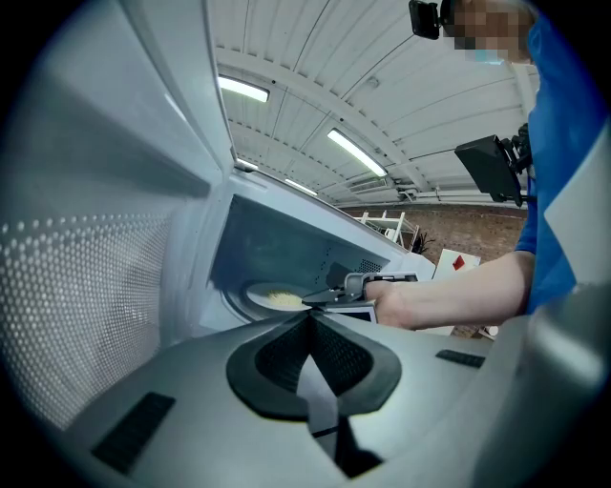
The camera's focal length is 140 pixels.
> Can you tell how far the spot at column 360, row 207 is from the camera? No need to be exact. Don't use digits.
Four hundred sixteen centimetres
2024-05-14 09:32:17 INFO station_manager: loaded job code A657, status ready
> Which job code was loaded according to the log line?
A657
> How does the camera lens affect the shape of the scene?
Strong fisheye distortion
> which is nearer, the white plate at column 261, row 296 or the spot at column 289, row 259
The white plate at column 261, row 296
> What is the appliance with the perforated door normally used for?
Heating food
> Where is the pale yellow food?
On a plate inside the microwave
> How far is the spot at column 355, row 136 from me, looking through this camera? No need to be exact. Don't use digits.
Two hundred fourteen centimetres
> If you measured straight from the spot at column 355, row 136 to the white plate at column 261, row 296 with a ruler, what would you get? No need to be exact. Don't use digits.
Two hundred ninety-two centimetres
